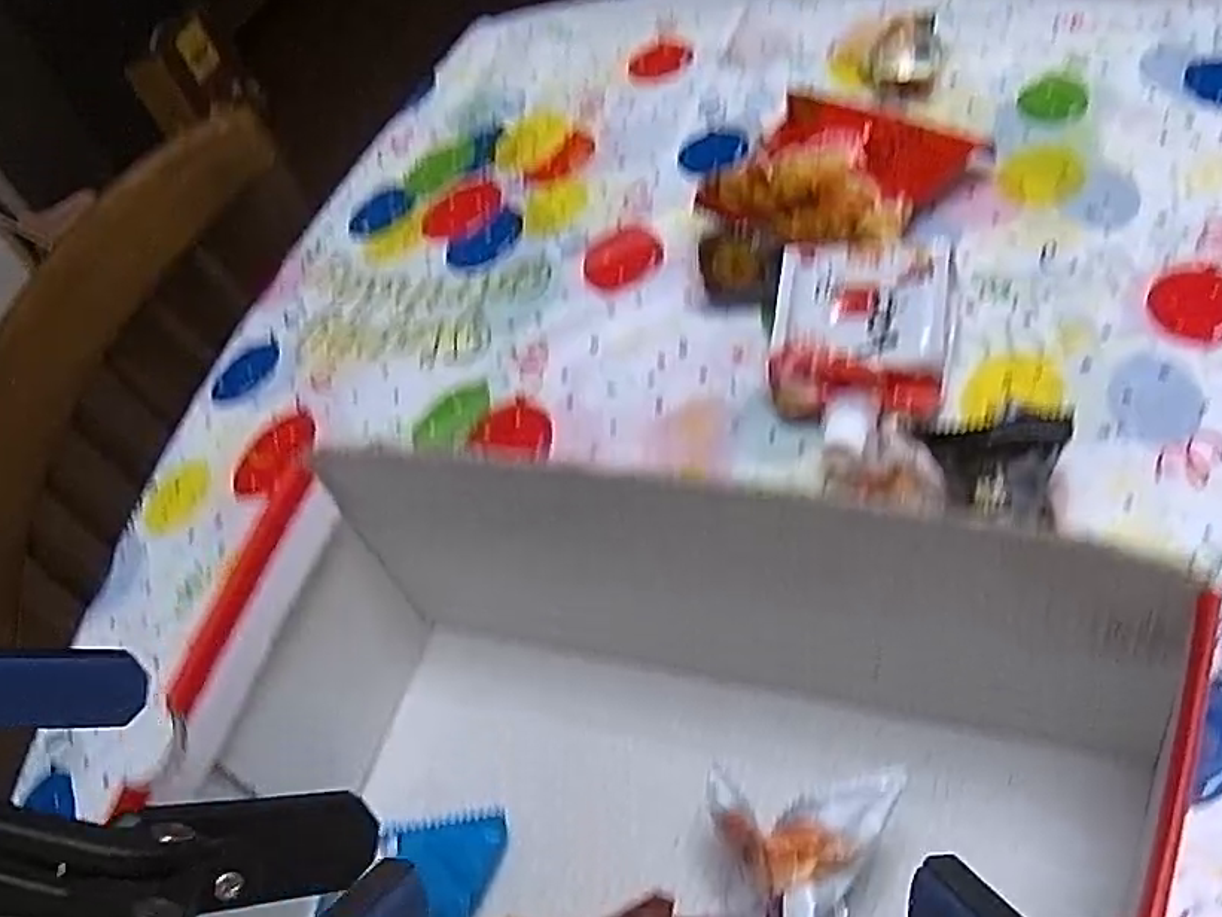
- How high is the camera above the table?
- approximately 13.2 inches
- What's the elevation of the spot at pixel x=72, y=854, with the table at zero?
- approximately 8.8 inches
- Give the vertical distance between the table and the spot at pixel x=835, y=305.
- approximately 1.1 inches
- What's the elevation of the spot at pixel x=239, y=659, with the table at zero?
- approximately 3.6 inches
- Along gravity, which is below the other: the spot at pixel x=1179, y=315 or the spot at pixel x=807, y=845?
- the spot at pixel x=1179, y=315
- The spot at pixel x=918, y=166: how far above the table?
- approximately 1.1 inches
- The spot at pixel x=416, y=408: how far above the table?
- approximately 0.0 inches
